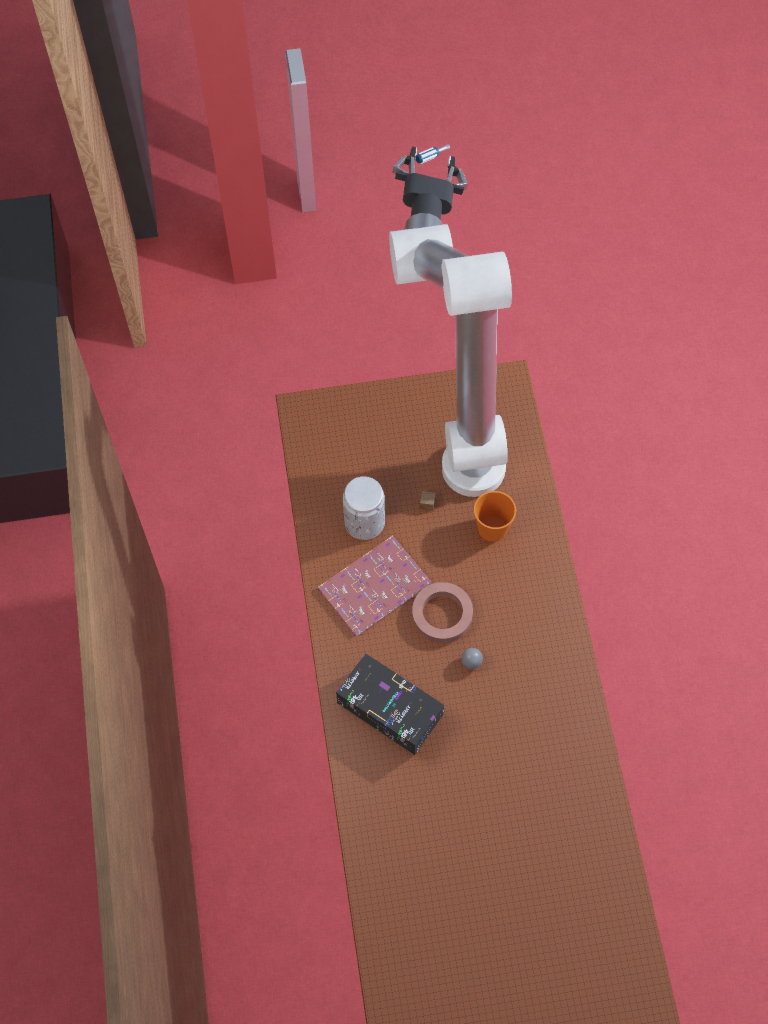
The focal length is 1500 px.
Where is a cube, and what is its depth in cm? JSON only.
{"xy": [427, 500], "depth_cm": 291.8}
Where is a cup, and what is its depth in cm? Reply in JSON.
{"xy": [494, 514], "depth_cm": 292.4}
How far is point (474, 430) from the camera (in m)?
2.798
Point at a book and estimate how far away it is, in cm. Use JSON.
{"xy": [374, 585], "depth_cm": 285.8}
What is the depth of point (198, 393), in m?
4.114
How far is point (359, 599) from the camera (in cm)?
284.6
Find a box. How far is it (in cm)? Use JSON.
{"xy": [390, 704], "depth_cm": 270.4}
